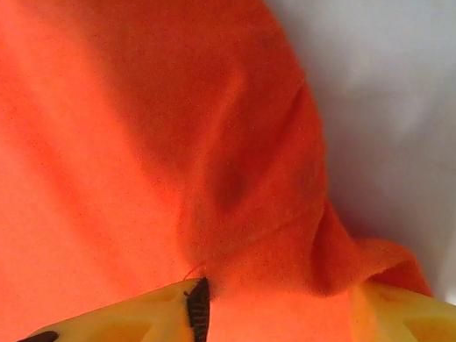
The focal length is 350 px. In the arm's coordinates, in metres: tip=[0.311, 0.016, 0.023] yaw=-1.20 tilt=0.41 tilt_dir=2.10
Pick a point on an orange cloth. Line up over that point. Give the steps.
Orange cloth: pixel (160, 148)
Where the gripper would land: (278, 295)
Error right in the picture ≈ -0.035 m
Error up in the picture ≈ 0.036 m
Picture right, in the arm's axes = (cos(yaw), sin(yaw)) = (cos(-1.20), sin(-1.20)) = (0.362, -0.932)
Picture up, in the arm's axes = (-sin(yaw), cos(yaw)) = (0.932, 0.362)
Move = error right × picture right + error up × picture up = -0.035 × (0.362, -0.932) + 0.036 × (0.932, 0.362) = (0.021, 0.046) m
Target = tip + move = (0.311, 0.016) + (0.021, 0.046) = (0.332, 0.062) m
Distance to move = √(0.021² + 0.046²) = 0.051 m
Lined up already (within 0.02 m)? 0.051 ≥ 0.02, so no
